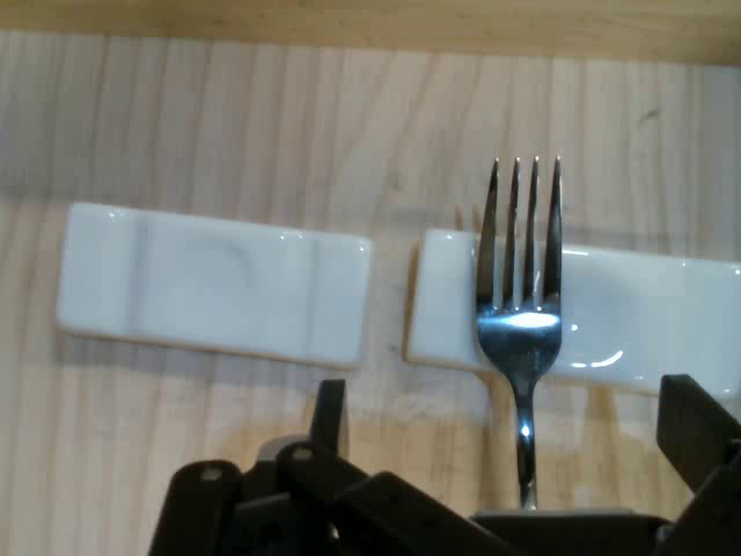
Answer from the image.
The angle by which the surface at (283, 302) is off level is 10 deg.
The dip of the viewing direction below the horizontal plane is 79 deg.
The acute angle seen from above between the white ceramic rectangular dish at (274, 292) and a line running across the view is 8 deg.
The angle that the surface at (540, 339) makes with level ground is 10 deg.
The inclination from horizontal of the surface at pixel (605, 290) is 10 deg.
